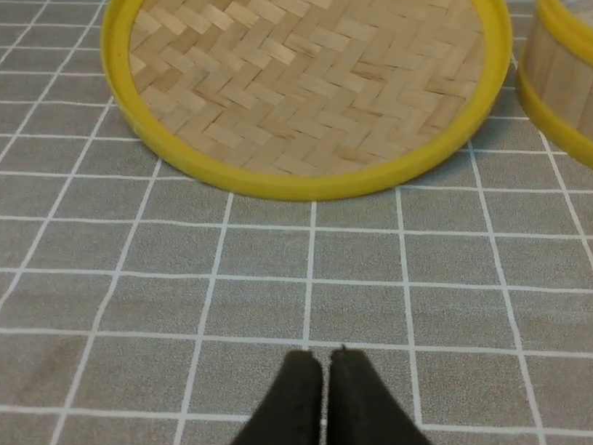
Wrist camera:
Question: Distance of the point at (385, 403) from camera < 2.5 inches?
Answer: no

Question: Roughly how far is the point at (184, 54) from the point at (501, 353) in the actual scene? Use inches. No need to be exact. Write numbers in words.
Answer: eleven inches

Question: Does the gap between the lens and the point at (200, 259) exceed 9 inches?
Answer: yes

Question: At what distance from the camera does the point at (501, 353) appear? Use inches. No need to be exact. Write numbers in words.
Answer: eleven inches

